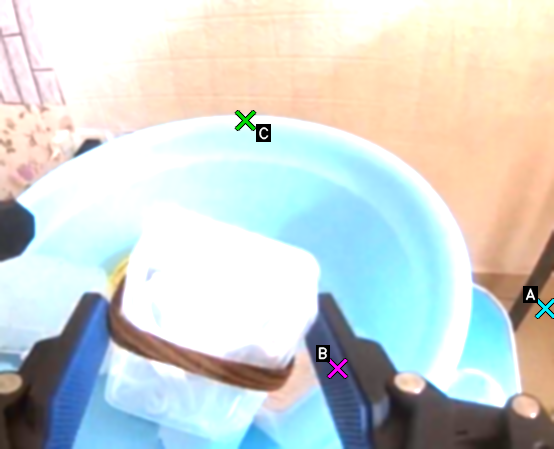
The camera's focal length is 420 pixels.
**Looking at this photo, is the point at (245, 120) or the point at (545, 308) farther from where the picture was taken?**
The point at (545, 308)

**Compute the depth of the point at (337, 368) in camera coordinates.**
94 mm

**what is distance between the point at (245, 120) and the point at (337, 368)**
222 mm

